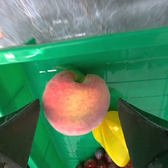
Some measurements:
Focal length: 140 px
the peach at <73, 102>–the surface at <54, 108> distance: 2 cm
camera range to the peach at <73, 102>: 13 cm
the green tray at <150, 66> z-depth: 17 cm
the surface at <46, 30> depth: 15 cm
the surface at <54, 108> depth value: 13 cm
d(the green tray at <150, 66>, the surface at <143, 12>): 6 cm
